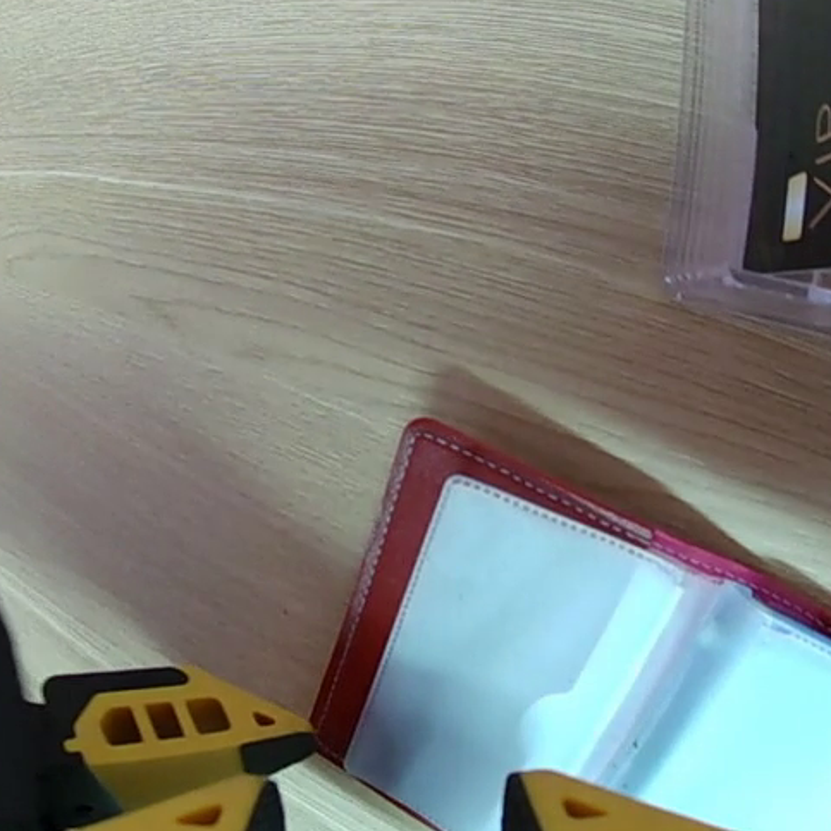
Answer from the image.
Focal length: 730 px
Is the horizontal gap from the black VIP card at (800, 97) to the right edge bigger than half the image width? no
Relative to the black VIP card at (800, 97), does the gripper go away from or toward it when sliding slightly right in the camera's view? toward
